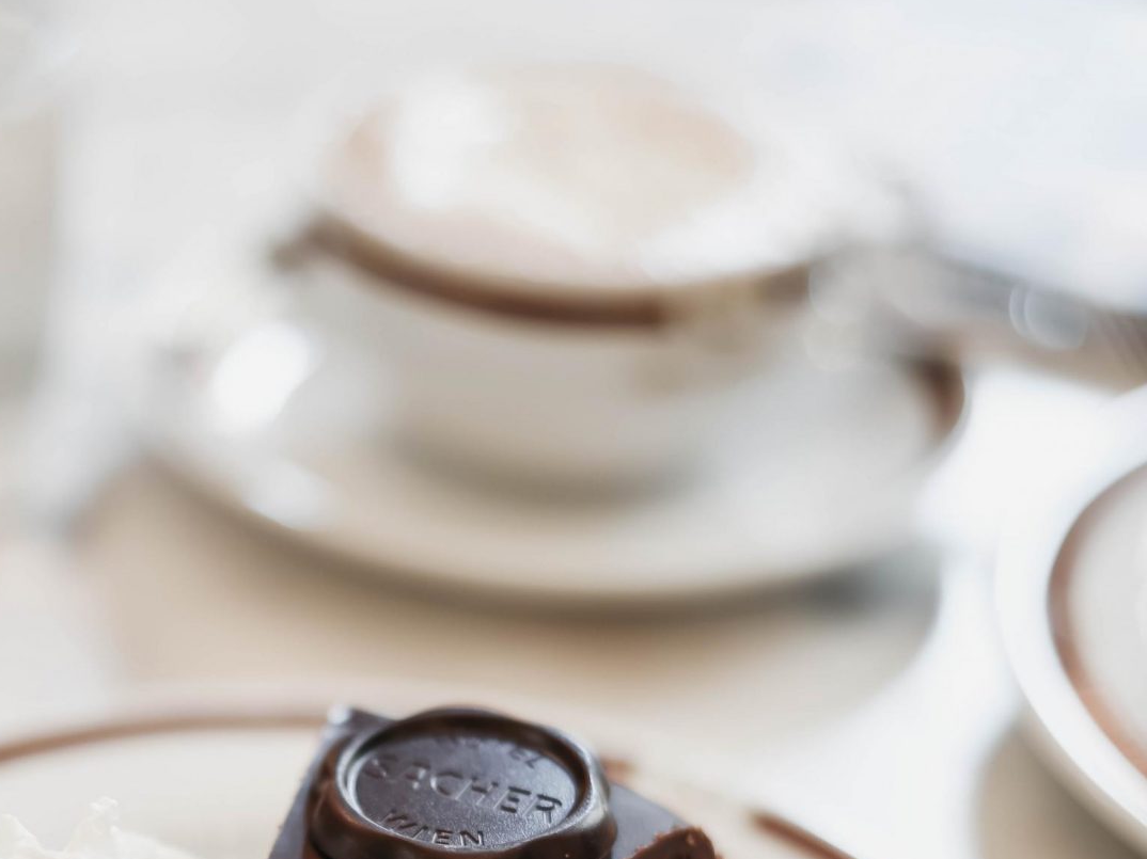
The blurred background plate at 519,541 has a depth from the camera of 61 cm.
The camera is separated from the white coffee cup by 59 cm.
The surface at 1069,231 appears at a camera distance of 69 cm.
